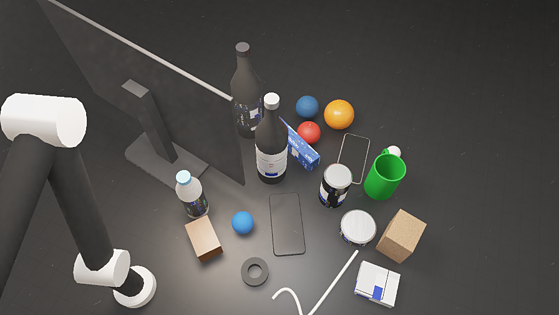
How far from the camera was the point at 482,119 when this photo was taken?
3.513 ft

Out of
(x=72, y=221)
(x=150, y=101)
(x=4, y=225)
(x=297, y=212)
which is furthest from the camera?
(x=297, y=212)

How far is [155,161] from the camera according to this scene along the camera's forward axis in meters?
0.965

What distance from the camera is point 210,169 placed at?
96.8 cm

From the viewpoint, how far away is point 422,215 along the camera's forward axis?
0.910 metres

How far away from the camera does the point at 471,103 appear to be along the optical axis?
1.101 meters

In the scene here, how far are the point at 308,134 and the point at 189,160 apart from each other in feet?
1.075

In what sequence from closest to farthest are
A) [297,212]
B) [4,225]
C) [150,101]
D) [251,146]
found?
1. [4,225]
2. [150,101]
3. [297,212]
4. [251,146]

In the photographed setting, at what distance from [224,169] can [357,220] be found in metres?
0.340

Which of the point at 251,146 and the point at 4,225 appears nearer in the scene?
the point at 4,225

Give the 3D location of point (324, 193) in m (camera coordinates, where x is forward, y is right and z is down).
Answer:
(0.865, 0.109, 0.086)

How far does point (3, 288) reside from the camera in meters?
0.458

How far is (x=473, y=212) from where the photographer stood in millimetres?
917

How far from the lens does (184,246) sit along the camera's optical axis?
2.818 ft

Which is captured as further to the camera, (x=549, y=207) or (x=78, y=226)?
(x=549, y=207)

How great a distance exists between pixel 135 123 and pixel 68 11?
1.298 feet

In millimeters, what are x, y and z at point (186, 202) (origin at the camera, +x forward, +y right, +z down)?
(810, -208, 102)

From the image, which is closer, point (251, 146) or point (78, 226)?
point (78, 226)

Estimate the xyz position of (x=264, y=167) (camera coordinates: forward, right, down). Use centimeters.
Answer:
(87.4, -3.6, 2.3)

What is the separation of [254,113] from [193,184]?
10.15 inches

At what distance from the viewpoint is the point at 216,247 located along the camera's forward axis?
0.808m

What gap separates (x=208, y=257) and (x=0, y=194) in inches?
18.68

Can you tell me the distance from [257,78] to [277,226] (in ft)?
1.185
